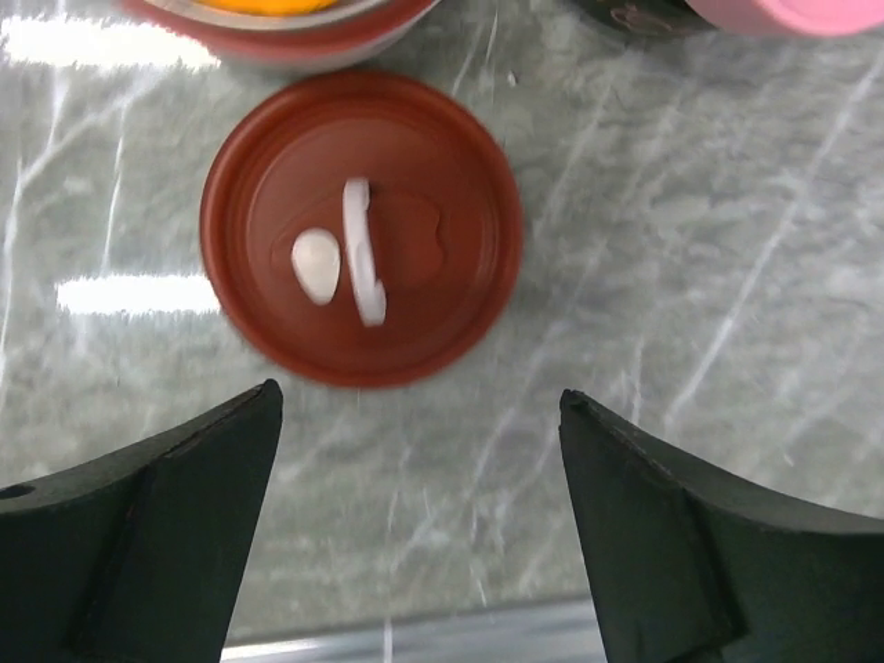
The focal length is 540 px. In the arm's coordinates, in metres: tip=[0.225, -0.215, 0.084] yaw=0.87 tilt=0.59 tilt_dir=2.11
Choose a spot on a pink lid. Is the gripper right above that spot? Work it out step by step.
Pink lid: at (783, 21)
Where the gripper would land: (392, 331)
Gap right in the image ≈ 0.088 m
Gap up in the image ≈ 0.095 m
Image right, in the arm's axes = (cos(yaw), sin(yaw)) = (cos(0.87), sin(0.87)) = (0.645, 0.764)
Image up, in the arm's axes = (-sin(yaw), cos(yaw)) = (-0.764, 0.645)
Move = gap right × image right + gap up × image up = 0.088 × (0.645, 0.764) + 0.095 × (-0.764, 0.645) = (-0.016, 0.129) m
Target = tip + move = (0.225, -0.215) + (-0.016, 0.129) = (0.209, -0.086) m
Length of the move = √((-0.016)² + 0.129²) = 0.130 m
Lined up (within 0.02 m)? 0.130 ≥ 0.02, so no
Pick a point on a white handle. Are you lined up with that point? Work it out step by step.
White handle: at (369, 293)
Where the gripper would land: (392, 331)
Gap right in the image ≈ -0.010 m
Gap up in the image ≈ 0.021 m
Image right, in the arm's axes = (cos(yaw), sin(yaw)) = (cos(0.87), sin(0.87)) = (0.645, 0.764)
Image up, in the arm's axes = (-sin(yaw), cos(yaw)) = (-0.764, 0.645)
Move = gap right × image right + gap up × image up = -0.010 × (0.645, 0.764) + 0.021 × (-0.764, 0.645) = (-0.022, 0.006) m
Target = tip + move = (0.225, -0.215) + (-0.022, 0.006) = (0.203, -0.209) m
Length of the move = √((-0.022)² + 0.006²) = 0.023 m
Lined up (within 0.02 m)? 0.023 ≥ 0.02, so no
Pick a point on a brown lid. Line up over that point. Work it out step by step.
Brown lid: at (444, 210)
Where the gripper would land: (392, 331)
Gap right in the image ≈ 0.019 m
Gap up in the image ≈ 0.044 m
Image right, in the arm's axes = (cos(yaw), sin(yaw)) = (cos(0.87), sin(0.87)) = (0.645, 0.764)
Image up, in the arm's axes = (-sin(yaw), cos(yaw)) = (-0.764, 0.645)
Move = gap right × image right + gap up × image up = 0.019 × (0.645, 0.764) + 0.044 × (-0.764, 0.645) = (-0.021, 0.043) m
Target = tip + move = (0.225, -0.215) + (-0.021, 0.043) = (0.204, -0.172) m
Length of the move = √((-0.021)² + 0.043²) = 0.048 m
Already lined up (within 0.02 m)? 0.048 ≥ 0.02, so no
